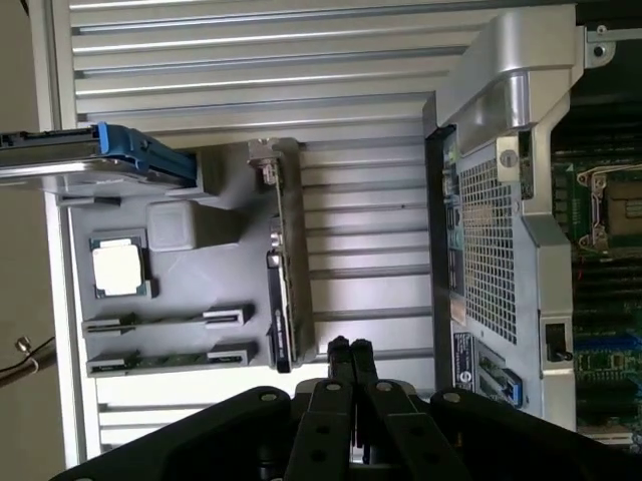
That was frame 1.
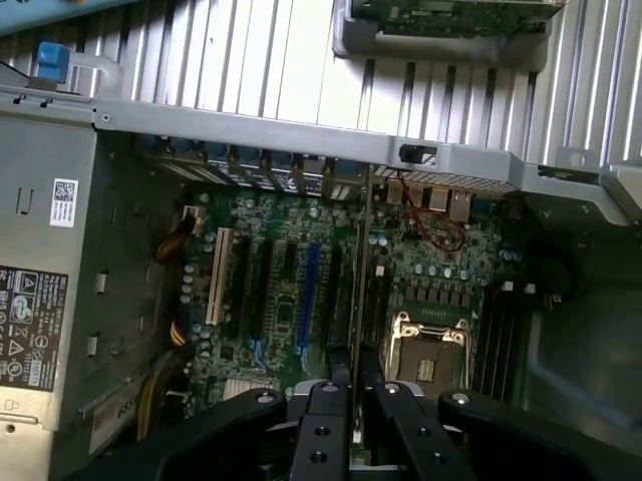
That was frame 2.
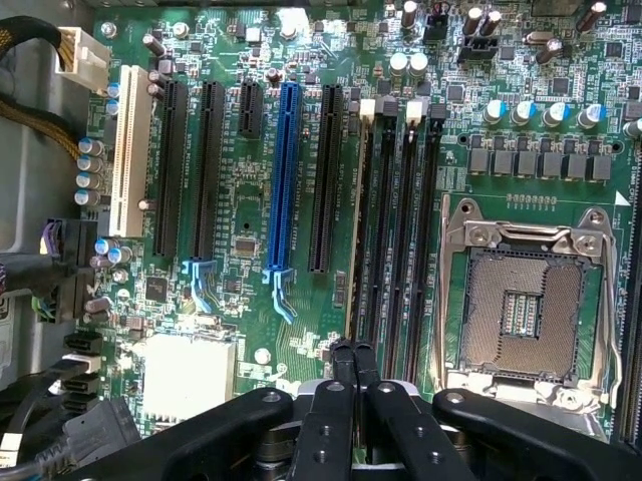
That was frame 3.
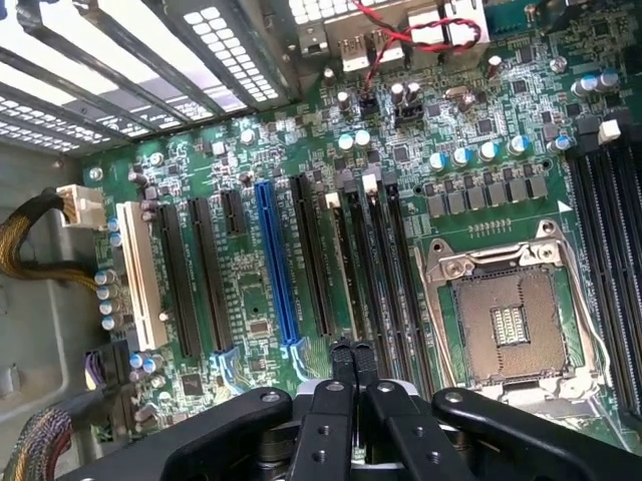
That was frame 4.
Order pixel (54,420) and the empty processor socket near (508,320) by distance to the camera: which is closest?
Pixel (54,420) is nearer.
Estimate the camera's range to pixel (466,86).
209 millimeters or so.
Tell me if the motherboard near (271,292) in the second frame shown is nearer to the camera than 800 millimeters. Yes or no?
Yes
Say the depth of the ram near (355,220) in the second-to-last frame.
Close to 189 millimeters.
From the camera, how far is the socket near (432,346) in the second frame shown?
About 358 millimeters from the camera.
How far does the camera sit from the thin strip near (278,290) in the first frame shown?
I'd estimate 289 millimeters.
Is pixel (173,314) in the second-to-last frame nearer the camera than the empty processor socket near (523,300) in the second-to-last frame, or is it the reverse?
The empty processor socket near (523,300) in the second-to-last frame is nearer.
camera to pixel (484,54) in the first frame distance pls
Its depth is about 214 millimeters.
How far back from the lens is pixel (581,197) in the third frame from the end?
About 227 millimeters from the camera.
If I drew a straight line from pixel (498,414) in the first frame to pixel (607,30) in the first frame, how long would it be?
Somewhere around 202 millimeters.
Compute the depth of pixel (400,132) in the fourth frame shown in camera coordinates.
About 215 millimeters.
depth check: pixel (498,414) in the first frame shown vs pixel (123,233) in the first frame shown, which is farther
It's pixel (123,233) in the first frame shown.
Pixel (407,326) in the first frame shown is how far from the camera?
I'd say 366 millimeters.
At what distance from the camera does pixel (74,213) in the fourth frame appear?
217 millimeters.
